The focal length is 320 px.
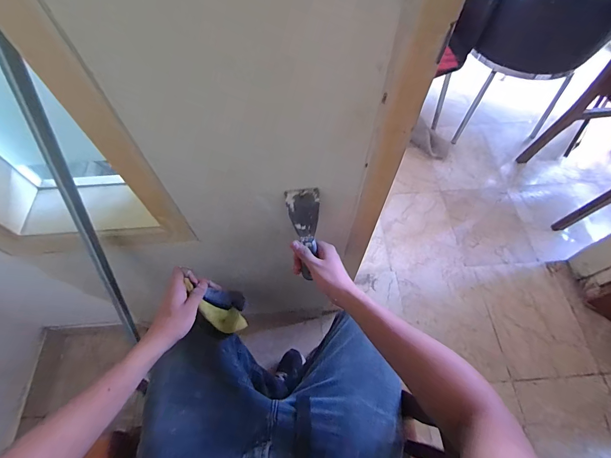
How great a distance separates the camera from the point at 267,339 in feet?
3.63

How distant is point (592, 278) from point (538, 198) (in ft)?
1.57

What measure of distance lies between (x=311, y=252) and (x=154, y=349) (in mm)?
276

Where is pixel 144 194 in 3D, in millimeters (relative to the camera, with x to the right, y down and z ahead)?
(-240, -51, 482)

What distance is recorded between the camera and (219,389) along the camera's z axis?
57.8 centimetres

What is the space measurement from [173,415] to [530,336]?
1156mm

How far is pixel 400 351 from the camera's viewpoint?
1.444ft

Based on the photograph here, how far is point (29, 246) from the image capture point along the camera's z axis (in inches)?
22.95

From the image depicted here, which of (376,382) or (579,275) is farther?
(579,275)

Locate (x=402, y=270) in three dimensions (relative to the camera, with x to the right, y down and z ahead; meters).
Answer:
(0.386, 0.166, 1.295)

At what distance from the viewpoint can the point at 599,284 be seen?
1.14 m

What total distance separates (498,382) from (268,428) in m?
0.91

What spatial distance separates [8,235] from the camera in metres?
0.55

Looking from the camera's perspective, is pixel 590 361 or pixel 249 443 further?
pixel 590 361

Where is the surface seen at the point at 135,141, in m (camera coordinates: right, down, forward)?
(-0.204, -0.105, 0.388)

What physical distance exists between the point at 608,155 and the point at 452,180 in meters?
0.86

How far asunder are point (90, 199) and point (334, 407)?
572 mm

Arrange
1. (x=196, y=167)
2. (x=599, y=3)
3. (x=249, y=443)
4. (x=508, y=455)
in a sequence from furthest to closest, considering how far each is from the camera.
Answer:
(x=599, y=3) > (x=249, y=443) > (x=196, y=167) > (x=508, y=455)

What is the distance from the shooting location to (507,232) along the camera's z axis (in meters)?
1.41

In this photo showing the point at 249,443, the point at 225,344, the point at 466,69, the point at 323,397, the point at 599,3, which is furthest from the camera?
the point at 466,69

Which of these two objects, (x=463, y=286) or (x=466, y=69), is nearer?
(x=463, y=286)

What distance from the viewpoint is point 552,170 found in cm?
155.2

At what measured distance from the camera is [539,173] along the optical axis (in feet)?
5.19
